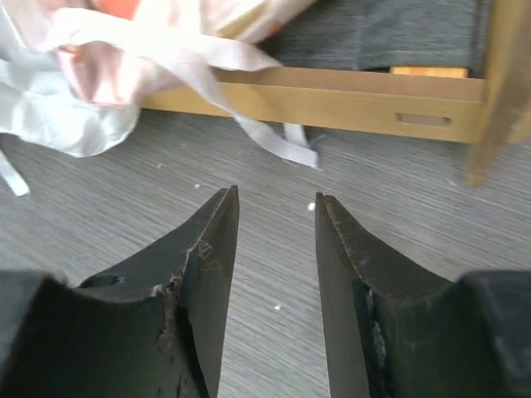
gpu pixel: not in this picture
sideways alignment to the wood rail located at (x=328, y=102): 1 inch right
